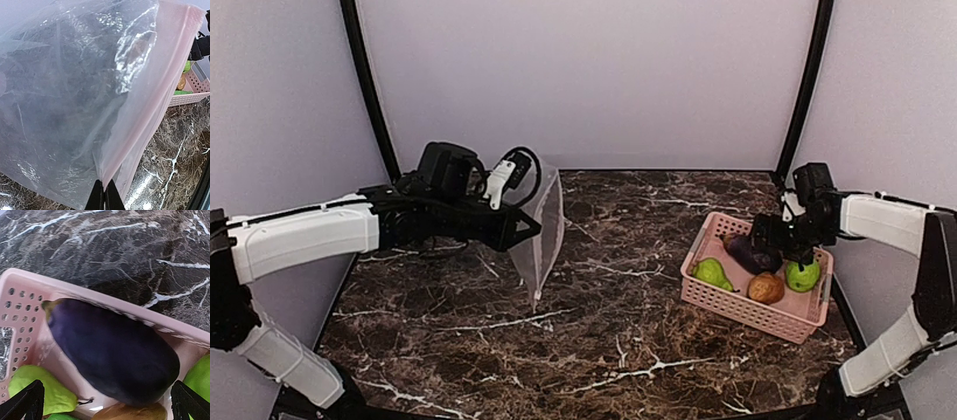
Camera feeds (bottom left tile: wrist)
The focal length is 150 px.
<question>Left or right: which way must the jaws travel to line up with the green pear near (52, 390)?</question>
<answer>left</answer>
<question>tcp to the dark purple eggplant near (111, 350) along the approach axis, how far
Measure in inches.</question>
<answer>1 inch ahead.</answer>
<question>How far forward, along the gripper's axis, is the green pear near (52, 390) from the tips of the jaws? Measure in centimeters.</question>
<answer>About 4 centimeters along the axis.</answer>
